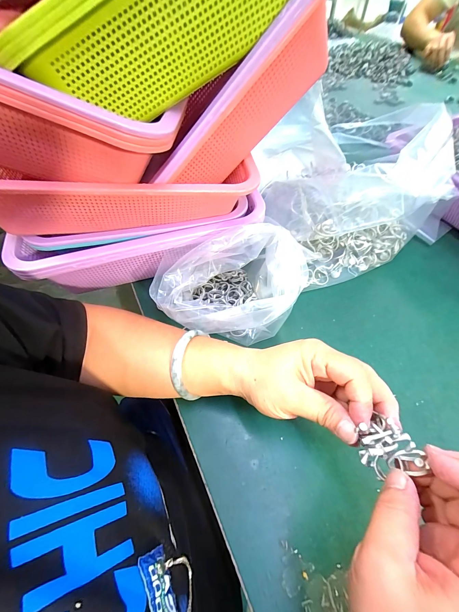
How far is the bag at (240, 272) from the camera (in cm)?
30.1
